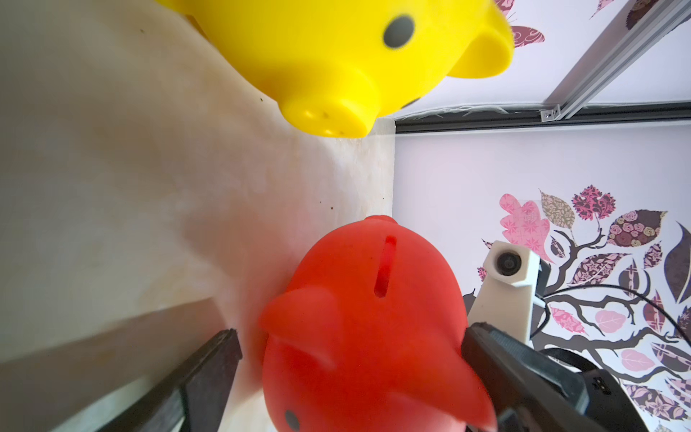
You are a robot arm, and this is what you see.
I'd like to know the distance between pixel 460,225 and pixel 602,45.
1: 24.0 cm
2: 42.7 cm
2
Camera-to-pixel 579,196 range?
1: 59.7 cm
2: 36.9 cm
1
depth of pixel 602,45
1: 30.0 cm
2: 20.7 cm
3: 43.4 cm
3
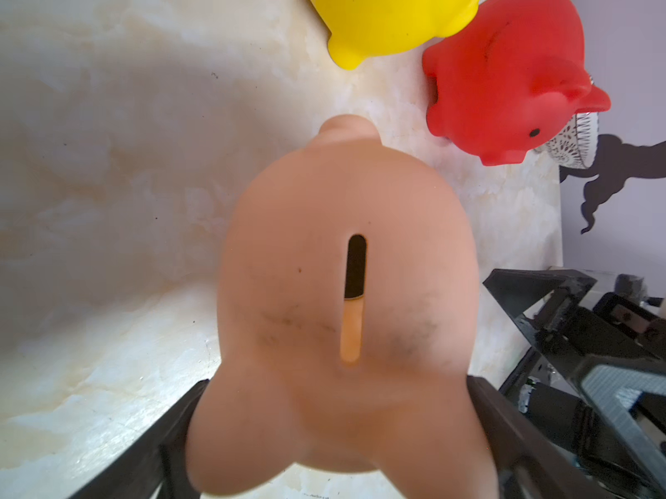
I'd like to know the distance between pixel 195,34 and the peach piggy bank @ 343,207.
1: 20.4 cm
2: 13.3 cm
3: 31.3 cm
2
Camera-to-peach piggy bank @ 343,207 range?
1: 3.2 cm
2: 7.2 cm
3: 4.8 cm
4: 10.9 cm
2
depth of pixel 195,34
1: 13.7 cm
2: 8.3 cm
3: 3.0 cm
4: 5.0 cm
1
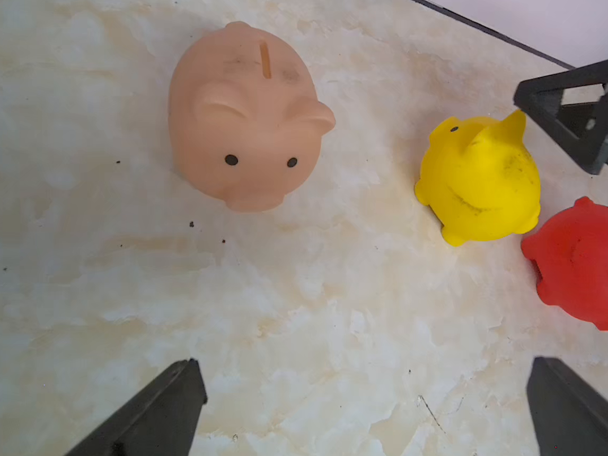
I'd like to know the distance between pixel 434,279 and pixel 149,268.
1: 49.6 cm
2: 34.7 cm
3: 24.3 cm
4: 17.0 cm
3
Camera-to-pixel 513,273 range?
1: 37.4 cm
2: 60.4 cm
1
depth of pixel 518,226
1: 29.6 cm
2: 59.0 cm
1
